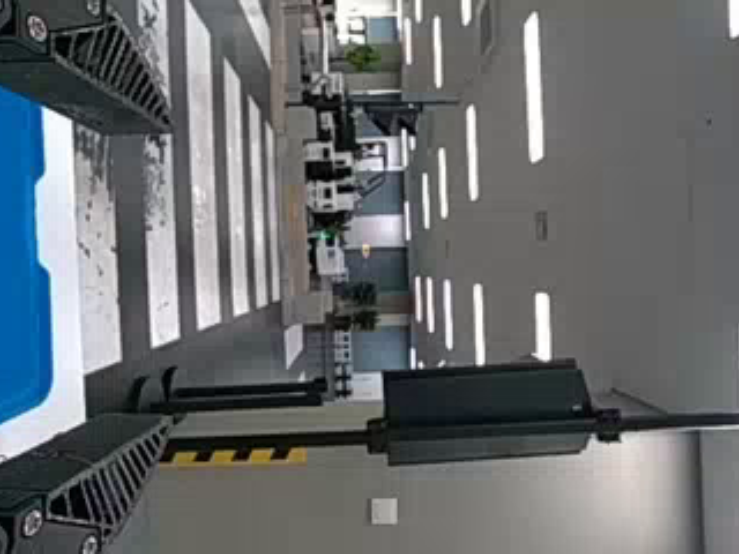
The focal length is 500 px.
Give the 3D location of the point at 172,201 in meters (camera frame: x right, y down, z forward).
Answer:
(-1.162, -0.443, 2.899)

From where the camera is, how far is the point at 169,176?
113.56 inches

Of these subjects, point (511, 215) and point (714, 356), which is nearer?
point (714, 356)

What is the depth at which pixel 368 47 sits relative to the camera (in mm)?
11856

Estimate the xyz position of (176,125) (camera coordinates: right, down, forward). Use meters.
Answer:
(-1.173, -0.922, 2.990)

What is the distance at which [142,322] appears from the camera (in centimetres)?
245.9

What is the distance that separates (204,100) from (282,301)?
359.6 centimetres

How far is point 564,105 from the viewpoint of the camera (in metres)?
3.883

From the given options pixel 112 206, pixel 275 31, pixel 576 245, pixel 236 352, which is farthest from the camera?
pixel 275 31

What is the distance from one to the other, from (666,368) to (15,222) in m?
3.007

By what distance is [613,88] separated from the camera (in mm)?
3153

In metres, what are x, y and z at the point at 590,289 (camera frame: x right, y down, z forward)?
(1.557, 0.090, 3.574)

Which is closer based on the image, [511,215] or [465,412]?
[465,412]

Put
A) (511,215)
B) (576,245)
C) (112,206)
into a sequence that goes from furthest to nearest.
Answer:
(511,215)
(576,245)
(112,206)

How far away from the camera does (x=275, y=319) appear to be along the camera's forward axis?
616.0 centimetres

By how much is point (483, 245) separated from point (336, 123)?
15.352 ft

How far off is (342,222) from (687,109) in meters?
8.239

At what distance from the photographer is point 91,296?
2.000 metres

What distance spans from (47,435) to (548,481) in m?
2.397

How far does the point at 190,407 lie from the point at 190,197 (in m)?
1.445

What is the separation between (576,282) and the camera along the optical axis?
379.8 centimetres

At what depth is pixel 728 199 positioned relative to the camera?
220.2cm

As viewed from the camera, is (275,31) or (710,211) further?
(275,31)
